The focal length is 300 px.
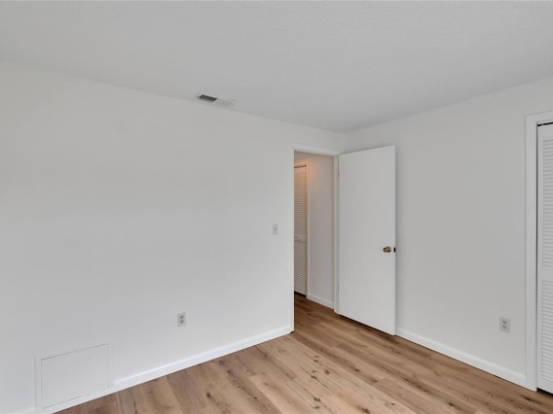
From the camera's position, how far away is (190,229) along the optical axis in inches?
104

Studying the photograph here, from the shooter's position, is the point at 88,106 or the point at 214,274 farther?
the point at 214,274

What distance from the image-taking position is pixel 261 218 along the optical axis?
311 cm

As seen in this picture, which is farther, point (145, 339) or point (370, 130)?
point (370, 130)

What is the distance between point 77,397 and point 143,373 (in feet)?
1.43

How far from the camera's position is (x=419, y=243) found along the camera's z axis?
2.99 metres

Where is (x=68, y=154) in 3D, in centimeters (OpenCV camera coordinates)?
(-147, -38, 215)

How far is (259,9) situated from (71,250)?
1.99m

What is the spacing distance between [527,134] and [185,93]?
2.73 m

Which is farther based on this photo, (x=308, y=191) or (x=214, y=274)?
(x=308, y=191)

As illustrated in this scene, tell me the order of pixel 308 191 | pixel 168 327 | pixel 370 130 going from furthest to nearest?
pixel 308 191 > pixel 370 130 > pixel 168 327

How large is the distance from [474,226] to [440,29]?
1.75m

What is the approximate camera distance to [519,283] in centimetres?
228

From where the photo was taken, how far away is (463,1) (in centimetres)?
132

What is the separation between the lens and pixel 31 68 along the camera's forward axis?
6.67 ft

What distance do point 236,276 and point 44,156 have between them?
5.86ft

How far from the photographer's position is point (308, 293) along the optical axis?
4.49 m

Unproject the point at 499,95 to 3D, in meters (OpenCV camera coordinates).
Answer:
(1.84, -0.92, 2.38)

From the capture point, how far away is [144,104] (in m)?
2.44

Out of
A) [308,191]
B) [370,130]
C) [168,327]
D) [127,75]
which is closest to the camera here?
[127,75]

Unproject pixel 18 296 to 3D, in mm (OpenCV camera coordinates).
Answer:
(-1675, 585, 1982)

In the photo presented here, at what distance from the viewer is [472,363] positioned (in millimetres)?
2542

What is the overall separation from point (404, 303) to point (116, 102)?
10.8 ft
